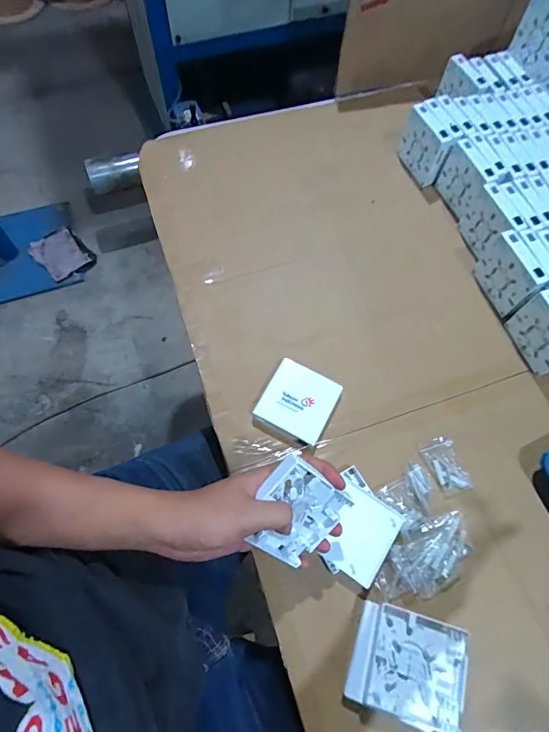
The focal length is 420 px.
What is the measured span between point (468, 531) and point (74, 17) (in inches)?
105.98

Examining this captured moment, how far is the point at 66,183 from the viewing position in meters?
1.720

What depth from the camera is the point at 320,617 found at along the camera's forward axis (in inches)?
17.60

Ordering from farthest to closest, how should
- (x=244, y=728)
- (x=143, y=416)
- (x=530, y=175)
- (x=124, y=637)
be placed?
(x=143, y=416)
(x=530, y=175)
(x=244, y=728)
(x=124, y=637)

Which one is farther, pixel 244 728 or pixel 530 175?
pixel 530 175

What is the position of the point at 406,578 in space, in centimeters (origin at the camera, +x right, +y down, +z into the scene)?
(14.0, 22.6, 45.1)

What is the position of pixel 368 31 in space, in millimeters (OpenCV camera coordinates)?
(156, -555, 703)

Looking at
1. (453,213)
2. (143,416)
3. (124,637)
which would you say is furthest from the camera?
(143,416)

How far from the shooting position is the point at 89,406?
128.4cm

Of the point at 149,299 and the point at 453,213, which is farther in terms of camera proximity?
the point at 149,299

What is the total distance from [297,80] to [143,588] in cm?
179.6

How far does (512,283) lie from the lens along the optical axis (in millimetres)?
564

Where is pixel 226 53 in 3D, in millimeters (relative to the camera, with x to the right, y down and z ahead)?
(-150, -981, 1329)

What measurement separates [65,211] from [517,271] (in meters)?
1.609

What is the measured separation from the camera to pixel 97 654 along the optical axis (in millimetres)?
311

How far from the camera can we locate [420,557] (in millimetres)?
458

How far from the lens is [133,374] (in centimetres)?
133.0

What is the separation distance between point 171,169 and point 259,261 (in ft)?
0.716

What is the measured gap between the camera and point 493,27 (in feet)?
2.446

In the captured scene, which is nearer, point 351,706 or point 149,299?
point 351,706

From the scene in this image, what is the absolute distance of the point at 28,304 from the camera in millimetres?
1435

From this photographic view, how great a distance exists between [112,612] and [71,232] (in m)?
1.469

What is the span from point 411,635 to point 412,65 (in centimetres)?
91.3
